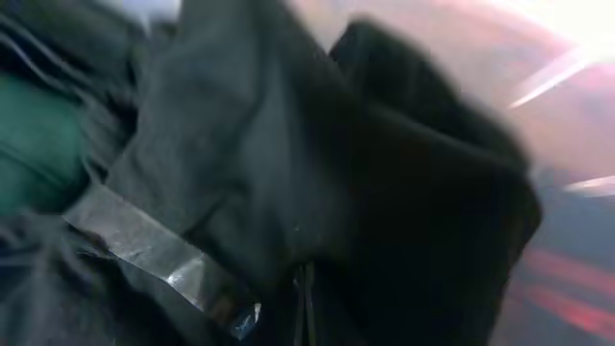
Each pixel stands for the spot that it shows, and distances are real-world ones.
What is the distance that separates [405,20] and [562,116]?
0.15 meters

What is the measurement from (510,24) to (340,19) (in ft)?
0.51

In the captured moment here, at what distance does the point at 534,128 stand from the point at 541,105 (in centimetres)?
2.3

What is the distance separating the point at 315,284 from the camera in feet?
0.25

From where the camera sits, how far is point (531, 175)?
0.757ft

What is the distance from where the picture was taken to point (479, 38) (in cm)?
25.4

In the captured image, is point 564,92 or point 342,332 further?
point 564,92

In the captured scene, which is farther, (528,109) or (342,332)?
(528,109)

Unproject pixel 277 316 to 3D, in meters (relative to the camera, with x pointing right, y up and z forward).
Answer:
(-0.005, -0.029, 0.062)

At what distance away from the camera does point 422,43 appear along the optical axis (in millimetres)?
241

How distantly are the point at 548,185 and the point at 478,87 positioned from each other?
0.09 metres

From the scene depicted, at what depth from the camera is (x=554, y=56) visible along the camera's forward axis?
0.870ft

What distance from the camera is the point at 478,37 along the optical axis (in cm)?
25.3

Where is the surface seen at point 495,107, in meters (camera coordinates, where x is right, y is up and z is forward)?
(0.148, 0.050, 0.240)

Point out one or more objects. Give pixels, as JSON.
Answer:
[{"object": "pale glossy strip", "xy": [144, 239]}]

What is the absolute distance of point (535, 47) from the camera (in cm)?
26.4

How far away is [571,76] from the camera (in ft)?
0.86
